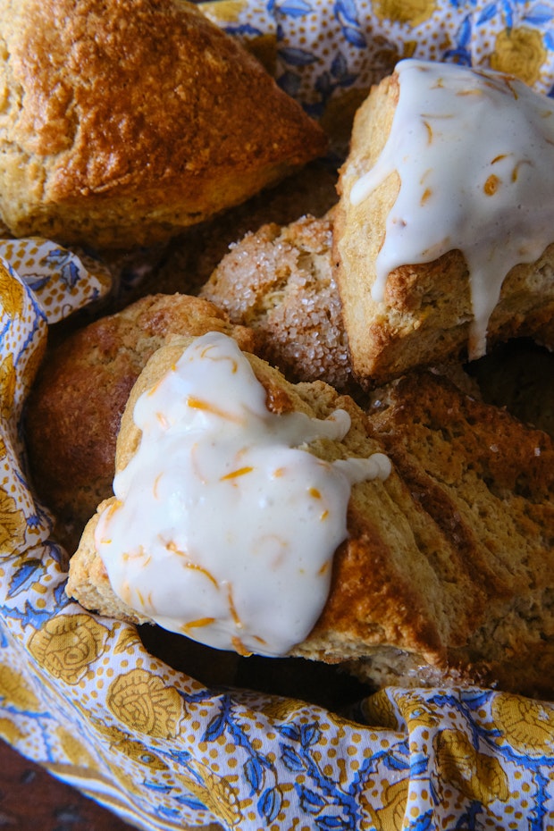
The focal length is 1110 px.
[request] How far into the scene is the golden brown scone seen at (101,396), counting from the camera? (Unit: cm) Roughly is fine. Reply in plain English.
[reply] The range from the camera to the golden brown scone seen at (101,396) is 31 cm.
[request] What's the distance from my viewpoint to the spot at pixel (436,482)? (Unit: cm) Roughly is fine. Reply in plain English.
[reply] The spot at pixel (436,482) is at a depth of 29 cm.
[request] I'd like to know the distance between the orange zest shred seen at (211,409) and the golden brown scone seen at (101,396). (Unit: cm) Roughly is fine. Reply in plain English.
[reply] Between the orange zest shred seen at (211,409) and the golden brown scone seen at (101,396), the distance is 6 cm.
